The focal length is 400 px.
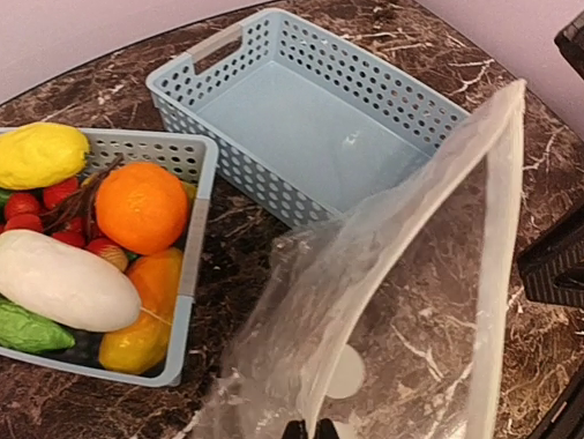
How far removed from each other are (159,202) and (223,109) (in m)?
0.224

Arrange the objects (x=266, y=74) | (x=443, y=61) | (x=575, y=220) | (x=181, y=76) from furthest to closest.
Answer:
(x=443, y=61), (x=266, y=74), (x=181, y=76), (x=575, y=220)

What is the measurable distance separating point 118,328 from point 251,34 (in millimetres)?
366

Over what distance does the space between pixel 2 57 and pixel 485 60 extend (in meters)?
0.768

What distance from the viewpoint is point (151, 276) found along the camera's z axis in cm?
29.3

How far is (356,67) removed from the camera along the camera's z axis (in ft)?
1.452

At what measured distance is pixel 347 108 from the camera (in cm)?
48.5

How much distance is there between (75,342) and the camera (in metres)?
0.303

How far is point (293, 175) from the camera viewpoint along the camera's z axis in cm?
42.2

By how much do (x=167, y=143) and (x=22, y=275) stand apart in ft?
0.555

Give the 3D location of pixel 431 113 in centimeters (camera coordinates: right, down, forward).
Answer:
(15.6, -11.9, 41.7)

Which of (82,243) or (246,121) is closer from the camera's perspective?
(82,243)

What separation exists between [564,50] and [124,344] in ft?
1.083

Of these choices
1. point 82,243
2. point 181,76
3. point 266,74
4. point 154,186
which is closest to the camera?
point 154,186

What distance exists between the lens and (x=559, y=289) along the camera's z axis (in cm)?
15.3

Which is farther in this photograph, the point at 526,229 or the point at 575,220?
the point at 526,229

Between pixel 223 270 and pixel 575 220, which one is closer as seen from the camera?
pixel 575 220

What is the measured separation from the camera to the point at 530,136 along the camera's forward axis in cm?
50.9

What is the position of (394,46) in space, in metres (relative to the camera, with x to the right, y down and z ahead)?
(0.163, -0.278, 0.582)

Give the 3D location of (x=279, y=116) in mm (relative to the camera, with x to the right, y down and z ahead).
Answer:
(-15, -124, 466)

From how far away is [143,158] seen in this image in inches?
13.92

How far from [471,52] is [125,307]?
2.172ft

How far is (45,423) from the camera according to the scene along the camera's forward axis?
268mm
